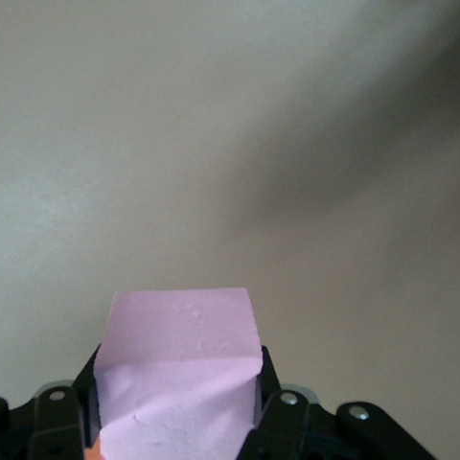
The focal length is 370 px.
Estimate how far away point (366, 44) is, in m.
0.329
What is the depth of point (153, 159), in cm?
34.3
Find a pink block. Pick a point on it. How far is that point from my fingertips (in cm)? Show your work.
Where the fingertips would meet: pixel (182, 374), depth ≈ 16.4 cm
Pink block: pixel (178, 363), depth ≈ 12.7 cm
Forward = object depth − fingertip depth = 12.7 − 16.4 = -3.7 cm
Right of the fingertips ≈ 0.1 cm
Down from the fingertips ≈ -1.8 cm
Distance = √(forward² + right² + down²) = √((-3.7)² + 0.1² + (-1.8)²) = 4.1 cm
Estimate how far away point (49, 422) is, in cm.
9.9
